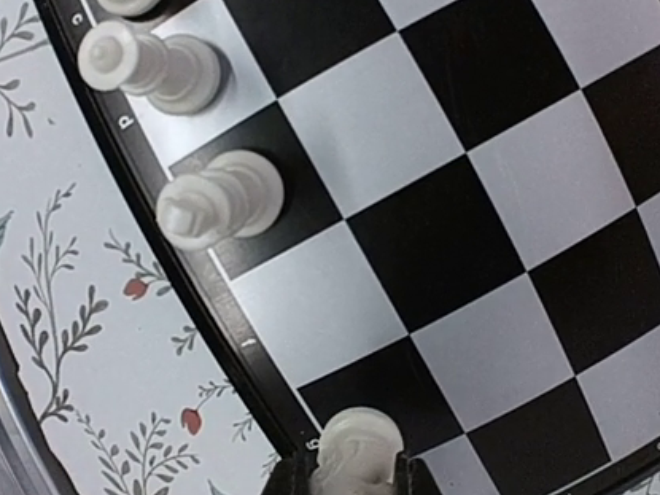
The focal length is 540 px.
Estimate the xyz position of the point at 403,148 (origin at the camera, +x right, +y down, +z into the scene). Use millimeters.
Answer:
(16, -22, 119)

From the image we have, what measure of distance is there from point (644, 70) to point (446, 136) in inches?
2.07

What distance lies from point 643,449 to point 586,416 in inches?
0.94

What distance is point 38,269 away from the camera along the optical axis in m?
0.155

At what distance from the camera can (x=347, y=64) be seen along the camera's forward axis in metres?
0.117

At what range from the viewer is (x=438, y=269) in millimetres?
124

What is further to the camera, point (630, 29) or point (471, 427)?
point (471, 427)

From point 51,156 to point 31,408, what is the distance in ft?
0.295

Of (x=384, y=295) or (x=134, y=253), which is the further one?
(x=134, y=253)

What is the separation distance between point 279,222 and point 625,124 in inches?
3.37

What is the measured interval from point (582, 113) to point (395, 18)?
0.049 metres

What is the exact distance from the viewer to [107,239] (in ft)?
0.492

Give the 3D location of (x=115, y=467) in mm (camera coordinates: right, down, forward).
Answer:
(-73, 75, 165)

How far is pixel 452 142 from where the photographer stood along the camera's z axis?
0.118 m

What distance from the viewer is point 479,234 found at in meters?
0.121

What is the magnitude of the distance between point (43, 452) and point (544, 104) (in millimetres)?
195

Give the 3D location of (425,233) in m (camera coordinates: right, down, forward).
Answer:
(0.022, -0.003, 0.123)

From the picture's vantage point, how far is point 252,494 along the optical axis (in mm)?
161

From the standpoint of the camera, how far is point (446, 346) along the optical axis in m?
0.127

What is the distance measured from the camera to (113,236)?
0.150m
